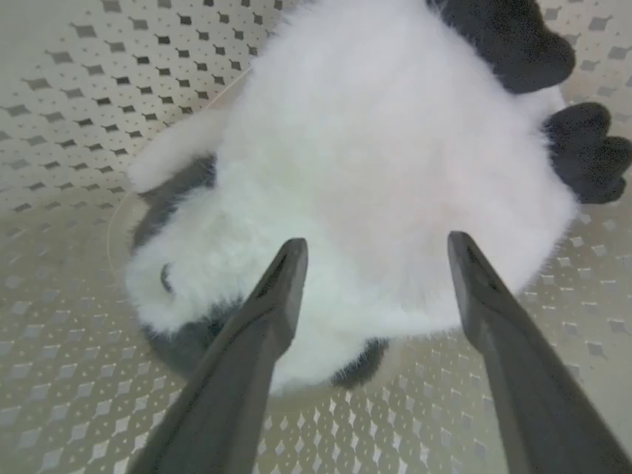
**Out of the spot at (561, 176) and the spot at (361, 409), which one is the farther away?
[A] the spot at (561, 176)
[B] the spot at (361, 409)**
[B] the spot at (361, 409)

**Distance of the spot at (187, 104) relative to the spot at (450, 435)?
[A] 328 mm
[B] 225 mm**
[B] 225 mm

**From the camera, how far is the spot at (84, 6)?
[A] 138 mm
[B] 71 mm**
[A] 138 mm

**What is the depth value of the spot at (91, 464)?
[A] 84 mm
[B] 368 mm
[C] 175 mm
[D] 773 mm**
[C] 175 mm

**Camera-to-spot at (187, 104) range?
[A] 222 mm
[B] 150 mm**
[A] 222 mm

**How far off is the spot at (112, 334) from whoever took this picture?
[A] 122 mm
[B] 221 mm**
[B] 221 mm

**In this picture, how far from the camera is the spot at (450, 435)?
[A] 159 mm
[B] 1031 mm
[C] 552 mm
[D] 296 mm**
[A] 159 mm

**How distant is the spot at (91, 464) from the spot at (561, 176)?
[A] 1688 mm
[B] 231 mm
[C] 449 mm
[D] 870 mm**
[B] 231 mm

